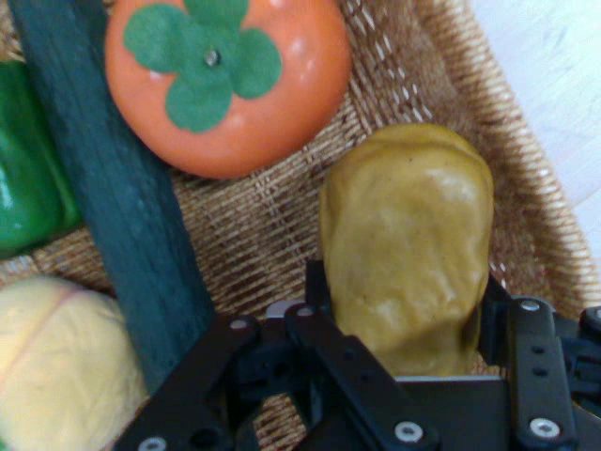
[INFO] the long dark green cucumber near x=108, y=197 vs pixel x=418, y=363 nearer camera: pixel x=418, y=363
[INFO] nearer to lens (pixel x=28, y=100 / the orange persimmon near x=226, y=79): orange persimmon near x=226, y=79
[INFO] larger camera distance pixel x=134, y=356 or pixel x=226, y=63: pixel x=134, y=356
[INFO] pixel x=585, y=261 camera distance (centimetres): 18.6
[INFO] distance between the orange persimmon near x=226, y=79 and pixel x=226, y=63 (centimetres): 0.5
[INFO] pixel x=232, y=124 distance from lens (centimetres): 19.3
